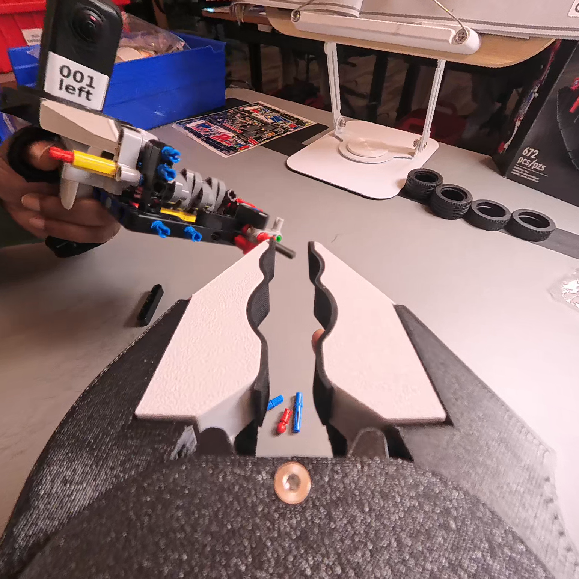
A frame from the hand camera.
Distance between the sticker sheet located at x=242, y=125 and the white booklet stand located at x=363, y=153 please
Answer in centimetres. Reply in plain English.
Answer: The sticker sheet located at x=242, y=125 and the white booklet stand located at x=363, y=153 sit about 23.6 centimeters from each other.
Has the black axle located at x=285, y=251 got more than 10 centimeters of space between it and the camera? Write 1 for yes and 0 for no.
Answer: 1
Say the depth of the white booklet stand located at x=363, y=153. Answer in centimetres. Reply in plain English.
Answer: From the viewpoint of this photo, the white booklet stand located at x=363, y=153 is 43.5 centimeters away.
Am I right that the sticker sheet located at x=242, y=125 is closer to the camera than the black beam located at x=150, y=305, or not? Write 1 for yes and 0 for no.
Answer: 0
